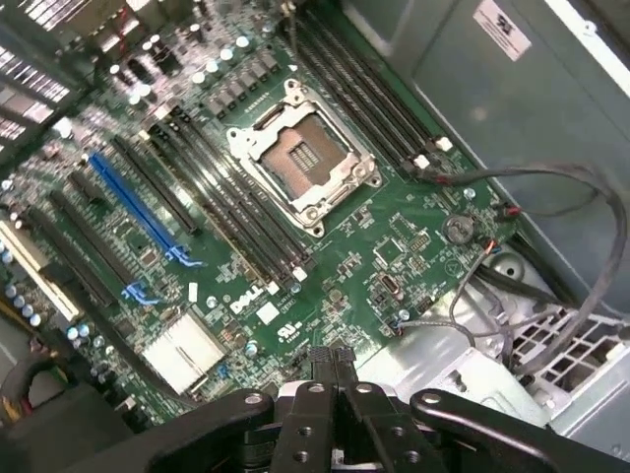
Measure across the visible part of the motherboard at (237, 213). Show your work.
Real size ≈ 31.1 cm
Endpoints: (80, 352), (395, 76)
Apparent size = sqrt((395 - 80)^2 + (352 - 76)^2) = 419 px
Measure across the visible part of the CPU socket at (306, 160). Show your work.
Real size ≈ 8.5 cm
Endpoints: (265, 113), (342, 200)
Apparent size = sqrt((342 - 265)^2 + (200 - 113)^2) = 116 px
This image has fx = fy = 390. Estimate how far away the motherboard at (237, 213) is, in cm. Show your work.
Distance = focal length * real size / apparent size = 390 * 31.1 / 419 = 28.9 cm
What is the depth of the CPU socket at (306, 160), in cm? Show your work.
Distance = focal length * real size / apparent size = 390 * 8.5 / 116 = 28.6 cm
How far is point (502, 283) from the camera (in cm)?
29.7
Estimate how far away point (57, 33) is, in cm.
25.4
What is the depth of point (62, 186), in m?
0.287
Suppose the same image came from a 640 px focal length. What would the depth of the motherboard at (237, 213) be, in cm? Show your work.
Distance = focal length * real size / apparent size = 640 * 31.1 / 419 = 47.5 cm
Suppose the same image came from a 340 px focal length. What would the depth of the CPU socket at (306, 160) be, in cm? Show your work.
Distance = focal length * real size / apparent size = 340 * 8.5 / 116 = 24.9 cm
